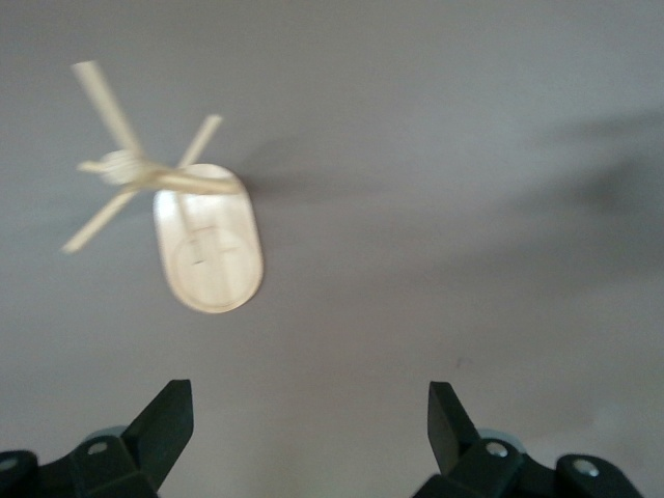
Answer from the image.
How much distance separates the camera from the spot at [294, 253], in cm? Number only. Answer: 61.4
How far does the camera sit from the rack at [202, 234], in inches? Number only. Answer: 23.0
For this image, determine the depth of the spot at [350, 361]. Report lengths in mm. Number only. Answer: 645
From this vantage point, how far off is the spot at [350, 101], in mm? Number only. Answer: 601
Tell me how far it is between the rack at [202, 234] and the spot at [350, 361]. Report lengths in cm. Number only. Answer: 30.1
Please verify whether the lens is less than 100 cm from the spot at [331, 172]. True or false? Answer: True.
